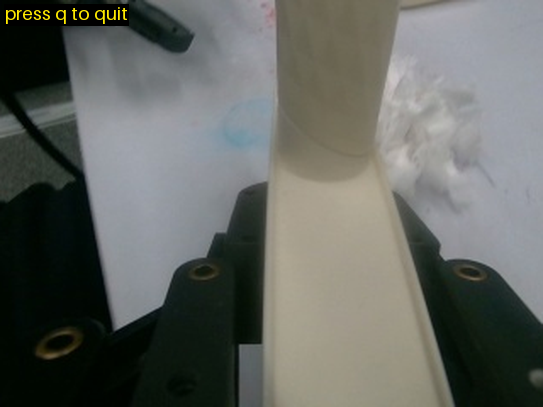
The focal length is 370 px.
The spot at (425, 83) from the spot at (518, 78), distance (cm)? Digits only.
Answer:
7.3
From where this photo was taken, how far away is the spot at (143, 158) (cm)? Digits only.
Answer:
21.5
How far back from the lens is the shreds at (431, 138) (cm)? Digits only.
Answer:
21.9
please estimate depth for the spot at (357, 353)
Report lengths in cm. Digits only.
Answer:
6.3
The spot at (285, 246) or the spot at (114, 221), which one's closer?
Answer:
spot at (285, 246)
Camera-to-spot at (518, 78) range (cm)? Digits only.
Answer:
25.4
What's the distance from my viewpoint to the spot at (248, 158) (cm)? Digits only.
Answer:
21.4
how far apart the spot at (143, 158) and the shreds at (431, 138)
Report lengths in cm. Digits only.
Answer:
17.1
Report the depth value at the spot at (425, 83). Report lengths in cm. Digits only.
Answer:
24.5
